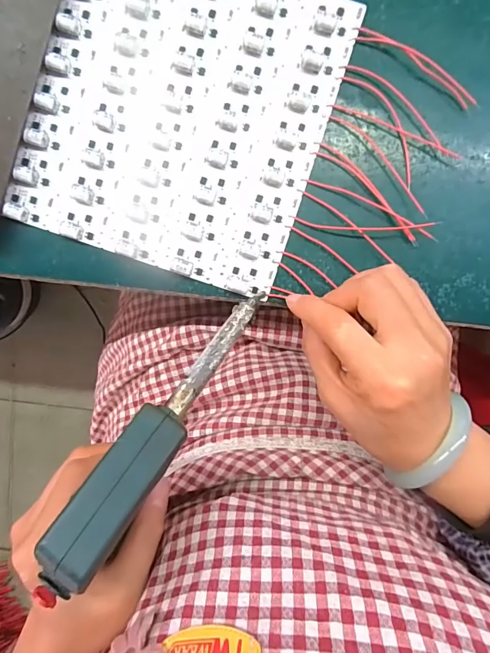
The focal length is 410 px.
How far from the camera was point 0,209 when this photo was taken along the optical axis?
0.850 feet

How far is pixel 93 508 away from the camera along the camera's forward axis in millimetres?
184

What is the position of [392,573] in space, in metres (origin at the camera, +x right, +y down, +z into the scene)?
(0.067, 0.113, 0.202)

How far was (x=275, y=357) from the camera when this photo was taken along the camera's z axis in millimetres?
361

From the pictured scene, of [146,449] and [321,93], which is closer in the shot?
[146,449]

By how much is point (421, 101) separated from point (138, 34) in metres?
0.195

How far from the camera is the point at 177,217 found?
27.5cm

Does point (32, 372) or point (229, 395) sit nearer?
point (229, 395)

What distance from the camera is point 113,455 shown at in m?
0.195

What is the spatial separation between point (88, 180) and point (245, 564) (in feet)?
0.813

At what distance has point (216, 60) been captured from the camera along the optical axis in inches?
10.33

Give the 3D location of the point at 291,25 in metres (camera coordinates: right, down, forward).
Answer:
(0.030, -0.198, 0.262)

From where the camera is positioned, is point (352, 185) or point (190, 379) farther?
point (352, 185)

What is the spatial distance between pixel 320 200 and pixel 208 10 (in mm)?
145

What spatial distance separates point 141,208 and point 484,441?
0.266m

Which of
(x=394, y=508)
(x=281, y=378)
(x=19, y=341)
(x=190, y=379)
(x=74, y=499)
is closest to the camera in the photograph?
(x=74, y=499)

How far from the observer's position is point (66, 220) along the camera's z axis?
0.273 meters

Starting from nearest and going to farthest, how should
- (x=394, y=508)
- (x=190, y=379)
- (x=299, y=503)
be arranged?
(x=190, y=379) < (x=299, y=503) < (x=394, y=508)

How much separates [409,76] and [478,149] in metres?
0.067

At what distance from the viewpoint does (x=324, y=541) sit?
0.219 metres

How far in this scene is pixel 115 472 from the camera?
0.631 feet

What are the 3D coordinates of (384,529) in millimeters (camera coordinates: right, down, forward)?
(74, 108, 235)

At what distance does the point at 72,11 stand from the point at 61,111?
0.063 meters
